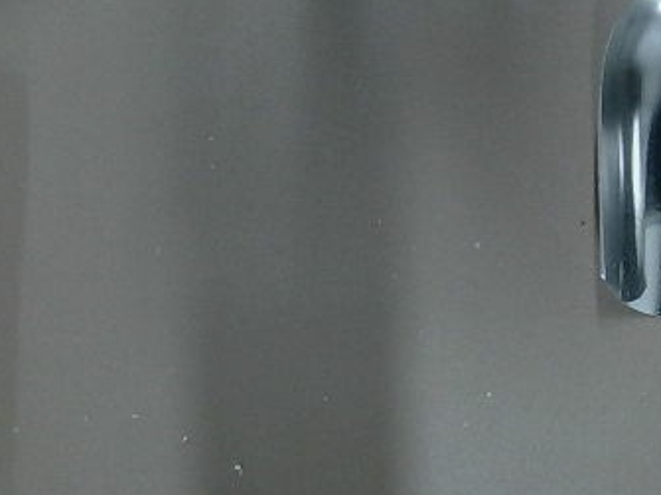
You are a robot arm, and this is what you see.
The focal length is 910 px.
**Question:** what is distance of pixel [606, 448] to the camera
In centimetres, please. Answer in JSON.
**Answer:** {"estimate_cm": 37.2}

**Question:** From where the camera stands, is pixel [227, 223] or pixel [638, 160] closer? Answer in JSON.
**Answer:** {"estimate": "pixel [638, 160]"}

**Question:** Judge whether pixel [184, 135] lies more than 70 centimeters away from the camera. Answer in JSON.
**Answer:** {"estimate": false}

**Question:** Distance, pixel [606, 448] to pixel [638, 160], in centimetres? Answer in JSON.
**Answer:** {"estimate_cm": 12.1}

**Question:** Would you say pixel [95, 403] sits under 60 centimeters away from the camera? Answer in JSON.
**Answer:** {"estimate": true}

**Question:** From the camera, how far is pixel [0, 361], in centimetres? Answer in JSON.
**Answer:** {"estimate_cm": 42.4}

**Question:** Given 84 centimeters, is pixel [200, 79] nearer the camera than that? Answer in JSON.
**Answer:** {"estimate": true}

